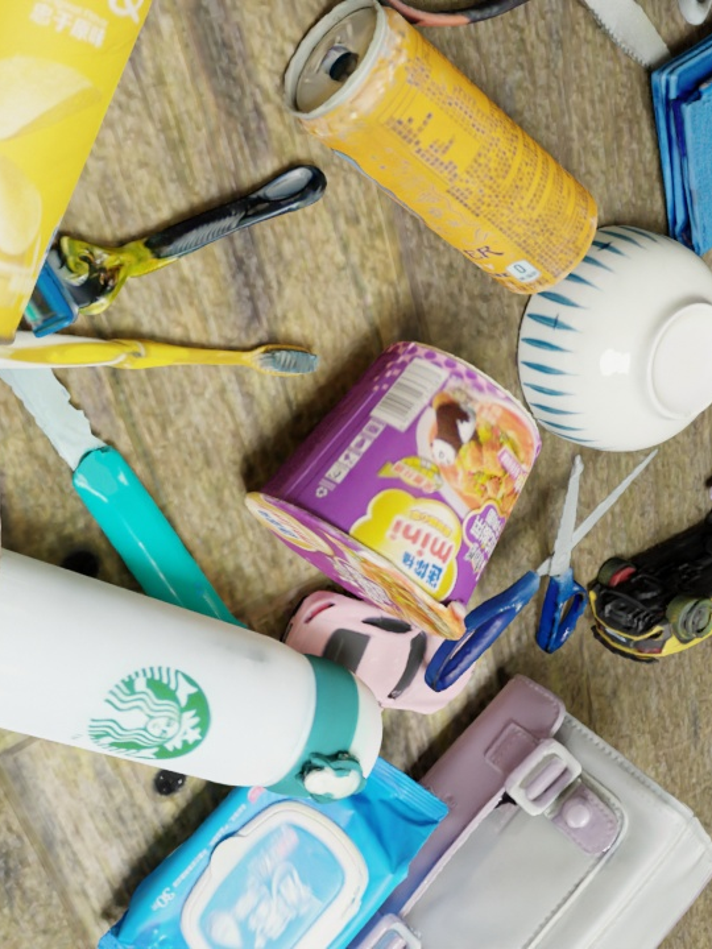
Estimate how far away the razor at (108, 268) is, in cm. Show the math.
Edges: (25, 308), (326, 177)
Actual size across the line of sight: about 13.0 cm
Apparent size = sqrt((326 - 25)^2 + (308 - 177)^2) = 328 px
Focal length: about 1210 px
Depth = focal length * actual size / apparent size = 1210 * 13.0 / 328 = 48.0 cm
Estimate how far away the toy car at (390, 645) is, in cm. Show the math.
Edges: (292, 615), (458, 695)
Actual size across the line of sight: about 9.2 cm
Apparent size = sqrt((458 - 292)^2 + (695 - 615)^2) = 184 px
Depth = focal length * actual size / apparent size = 1210 * 9.2 / 184 = 60.5 cm
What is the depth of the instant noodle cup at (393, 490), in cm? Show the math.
Edges: (492, 378), (337, 584)
Actual size across the line of sight: about 11.5 cm
Apparent size = sqrt((492 - 337)^2 + (584 - 378)^2) = 258 px
Depth = focal length * actual size / apparent size = 1210 * 11.5 / 258 = 53.9 cm
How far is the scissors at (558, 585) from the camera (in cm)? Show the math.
Edges: (656, 450), (426, 684)
Actual size across the line of sight: about 16.7 cm
Apparent size = sqrt((656 - 426)^2 + (684 - 450)^2) = 328 px
Depth = focal length * actual size / apparent size = 1210 * 16.7 / 328 = 61.6 cm
